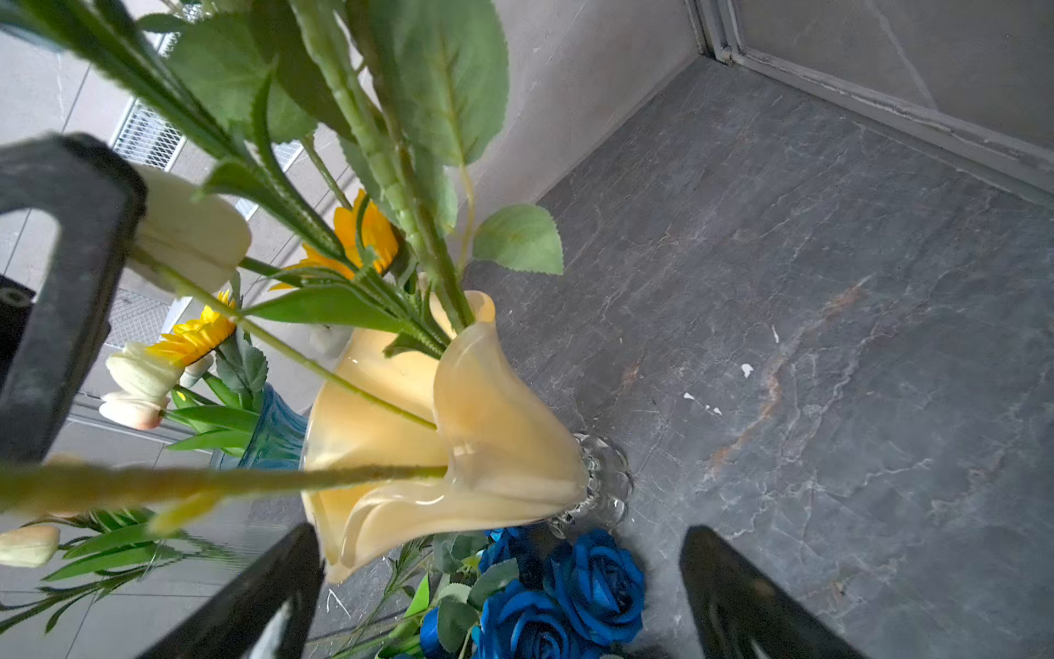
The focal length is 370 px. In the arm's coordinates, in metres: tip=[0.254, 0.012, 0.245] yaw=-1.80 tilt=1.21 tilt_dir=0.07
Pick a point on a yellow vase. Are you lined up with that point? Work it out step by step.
Yellow vase: pixel (510, 456)
Where the gripper would land if lowered vertically: (729, 595)
Error right in the image: about -0.053 m
Error up in the image: about 0.051 m
Image right, in the arm's axes = (cos(yaw), sin(yaw)) = (cos(-1.80), sin(-1.80)) = (-0.227, -0.974)
Image up, in the arm's axes = (-sin(yaw), cos(yaw)) = (0.974, -0.227)
Move = error right * image right + error up * image up = -0.053 * (-0.227, -0.974) + 0.051 * (0.974, -0.227) = (0.062, 0.040) m
Target = tip + move = (0.254, 0.012) + (0.062, 0.040) = (0.316, 0.052) m
Length of the move = sqrt(0.062^2 + 0.040^2) = 0.074 m
Lined up (within 0.02 m)? 0.074 >= 0.02, so no
